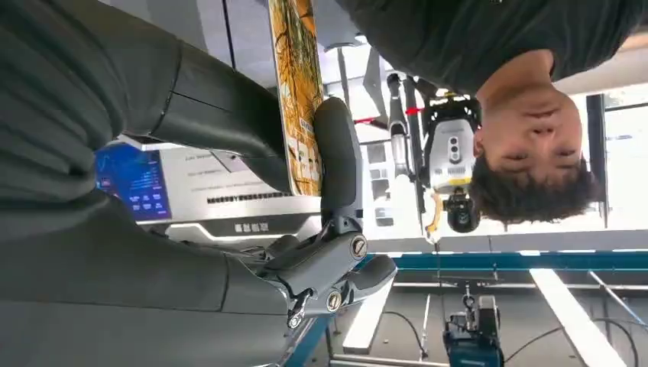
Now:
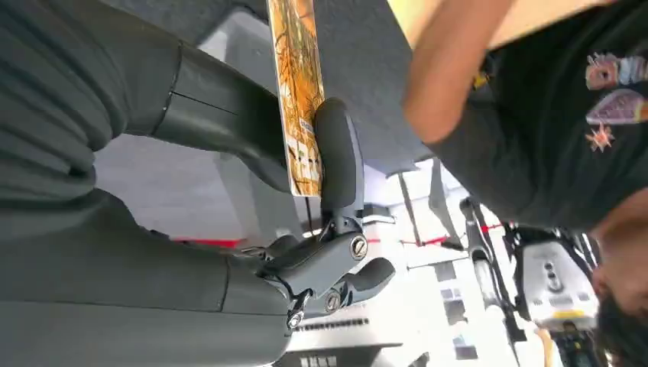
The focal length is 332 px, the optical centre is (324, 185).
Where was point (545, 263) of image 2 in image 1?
[451, 138]
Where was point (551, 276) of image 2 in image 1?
[453, 149]
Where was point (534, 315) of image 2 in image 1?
[433, 182]
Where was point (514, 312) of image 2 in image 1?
[418, 180]
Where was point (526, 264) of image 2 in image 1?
[435, 138]
